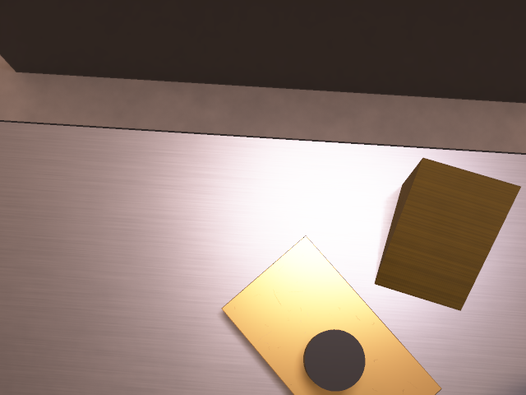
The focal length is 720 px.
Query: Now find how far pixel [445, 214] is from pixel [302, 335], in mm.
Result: 135
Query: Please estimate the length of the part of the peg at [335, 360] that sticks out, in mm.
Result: 27
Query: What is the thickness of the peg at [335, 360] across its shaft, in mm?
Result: 42
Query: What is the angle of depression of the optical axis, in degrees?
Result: 78
